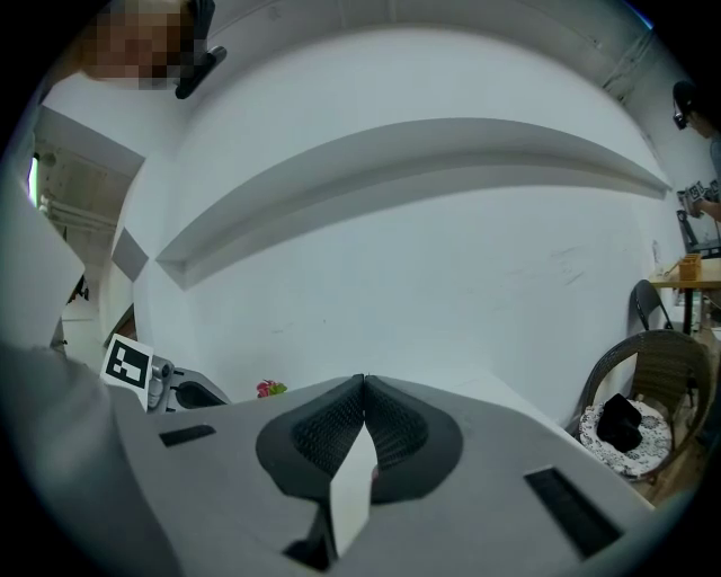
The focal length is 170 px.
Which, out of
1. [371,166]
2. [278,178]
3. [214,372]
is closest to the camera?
[278,178]

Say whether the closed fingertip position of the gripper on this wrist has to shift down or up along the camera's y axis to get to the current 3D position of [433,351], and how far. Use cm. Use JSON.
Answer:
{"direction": "down", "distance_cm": 12.2}

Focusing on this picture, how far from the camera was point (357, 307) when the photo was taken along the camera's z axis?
49.6 cm

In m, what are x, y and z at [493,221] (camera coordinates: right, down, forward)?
(0.418, -0.221, 0.442)

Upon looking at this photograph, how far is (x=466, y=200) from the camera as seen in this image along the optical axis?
1.504 feet

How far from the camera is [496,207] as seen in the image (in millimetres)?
442

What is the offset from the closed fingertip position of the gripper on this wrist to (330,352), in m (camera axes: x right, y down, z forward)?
(-0.092, 0.137, 0.396)

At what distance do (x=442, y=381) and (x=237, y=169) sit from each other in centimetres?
93.1

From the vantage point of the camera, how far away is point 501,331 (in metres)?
0.426

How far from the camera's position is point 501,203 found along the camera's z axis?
439 millimetres

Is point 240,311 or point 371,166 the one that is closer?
point 371,166

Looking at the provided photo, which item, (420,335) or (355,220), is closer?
(420,335)

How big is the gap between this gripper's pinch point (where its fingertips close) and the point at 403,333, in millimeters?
393

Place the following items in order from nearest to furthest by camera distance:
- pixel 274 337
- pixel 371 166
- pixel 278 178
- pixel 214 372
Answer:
pixel 278 178 < pixel 371 166 < pixel 274 337 < pixel 214 372

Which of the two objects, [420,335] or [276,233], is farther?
[276,233]

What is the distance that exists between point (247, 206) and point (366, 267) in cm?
48.0

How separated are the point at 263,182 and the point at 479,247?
0.685 metres

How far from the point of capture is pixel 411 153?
0.454m

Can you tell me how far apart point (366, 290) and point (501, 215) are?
0.508 metres

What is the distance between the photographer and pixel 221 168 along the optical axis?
0.430 metres

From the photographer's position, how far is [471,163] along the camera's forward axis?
1.501 feet

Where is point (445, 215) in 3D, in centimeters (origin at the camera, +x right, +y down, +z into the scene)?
(25.3, -22.9, 46.7)

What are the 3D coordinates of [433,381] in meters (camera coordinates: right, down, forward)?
(0.210, 0.271, 0.452)

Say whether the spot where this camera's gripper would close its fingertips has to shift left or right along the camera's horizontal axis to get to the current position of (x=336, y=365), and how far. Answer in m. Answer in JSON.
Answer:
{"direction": "left", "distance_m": 0.075}

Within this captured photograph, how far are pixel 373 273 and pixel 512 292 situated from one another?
43.7cm

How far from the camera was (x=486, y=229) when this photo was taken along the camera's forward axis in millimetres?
446

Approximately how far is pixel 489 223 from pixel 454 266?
7.64 inches
